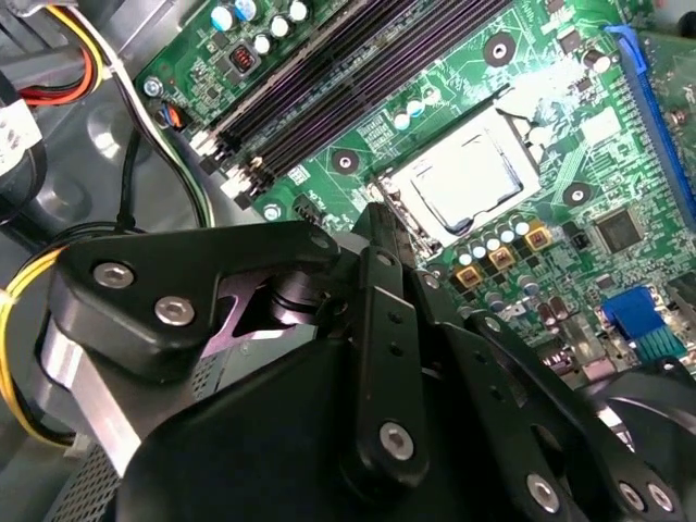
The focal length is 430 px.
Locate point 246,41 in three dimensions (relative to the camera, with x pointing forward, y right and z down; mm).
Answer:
(160, -38, -81)

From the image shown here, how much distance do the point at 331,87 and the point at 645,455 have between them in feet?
0.614

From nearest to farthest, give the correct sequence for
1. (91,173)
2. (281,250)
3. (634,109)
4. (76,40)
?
1. (281,250)
2. (76,40)
3. (634,109)
4. (91,173)

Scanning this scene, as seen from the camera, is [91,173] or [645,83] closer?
[645,83]

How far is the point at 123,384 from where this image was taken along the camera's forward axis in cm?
7.1

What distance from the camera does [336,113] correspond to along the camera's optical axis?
176 millimetres

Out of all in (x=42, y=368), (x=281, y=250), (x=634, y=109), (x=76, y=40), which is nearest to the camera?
(x=42, y=368)

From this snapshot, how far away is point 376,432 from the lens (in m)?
0.064

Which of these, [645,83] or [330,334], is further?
[645,83]

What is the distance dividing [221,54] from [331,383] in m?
0.147

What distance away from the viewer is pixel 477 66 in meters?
0.168

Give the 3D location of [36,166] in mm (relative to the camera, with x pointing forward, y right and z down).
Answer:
(134, -97, -29)

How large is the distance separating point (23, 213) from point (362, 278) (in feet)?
0.698

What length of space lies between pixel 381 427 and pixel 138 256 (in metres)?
0.053

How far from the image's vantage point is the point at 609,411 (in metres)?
0.188

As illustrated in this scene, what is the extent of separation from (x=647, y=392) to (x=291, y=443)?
175 millimetres

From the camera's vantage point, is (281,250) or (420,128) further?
(420,128)

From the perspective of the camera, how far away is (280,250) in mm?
102

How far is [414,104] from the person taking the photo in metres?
0.177

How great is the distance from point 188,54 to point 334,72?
6.0cm

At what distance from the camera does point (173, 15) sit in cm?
17.0

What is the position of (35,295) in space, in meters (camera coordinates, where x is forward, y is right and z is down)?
(0.213, -0.156, 0.018)

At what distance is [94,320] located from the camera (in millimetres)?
68
